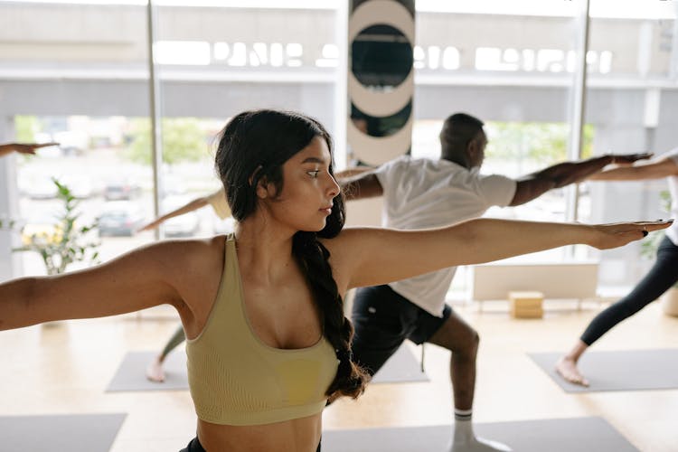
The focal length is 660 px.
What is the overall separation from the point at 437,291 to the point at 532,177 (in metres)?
0.52

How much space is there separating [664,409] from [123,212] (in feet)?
12.1

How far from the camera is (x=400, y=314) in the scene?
228 centimetres

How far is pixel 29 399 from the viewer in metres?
3.26

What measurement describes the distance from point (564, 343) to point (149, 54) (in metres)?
3.34

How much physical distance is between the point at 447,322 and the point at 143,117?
3065mm

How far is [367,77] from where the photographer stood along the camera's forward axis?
14.9 feet

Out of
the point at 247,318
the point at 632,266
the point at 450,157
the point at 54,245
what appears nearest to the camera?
the point at 247,318

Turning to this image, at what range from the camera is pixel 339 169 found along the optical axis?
4703mm

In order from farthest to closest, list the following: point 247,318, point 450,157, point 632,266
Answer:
point 632,266, point 450,157, point 247,318

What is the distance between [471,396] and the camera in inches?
101

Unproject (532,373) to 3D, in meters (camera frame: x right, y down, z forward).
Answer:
(1.06, 0.81, 3.61)

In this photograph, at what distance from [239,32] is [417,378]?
2712 millimetres

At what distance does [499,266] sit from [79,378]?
9.55 feet

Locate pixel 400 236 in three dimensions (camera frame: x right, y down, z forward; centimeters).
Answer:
(12, 2, 127)

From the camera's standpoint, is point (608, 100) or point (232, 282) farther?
point (608, 100)

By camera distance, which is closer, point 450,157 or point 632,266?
point 450,157

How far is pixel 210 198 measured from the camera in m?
2.80

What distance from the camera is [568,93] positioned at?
507cm

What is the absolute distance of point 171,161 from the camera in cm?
480

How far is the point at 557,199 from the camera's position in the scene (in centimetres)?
523

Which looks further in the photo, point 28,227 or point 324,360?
point 28,227

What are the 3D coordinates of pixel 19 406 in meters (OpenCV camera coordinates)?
(-1.53, 0.87, 3.16)
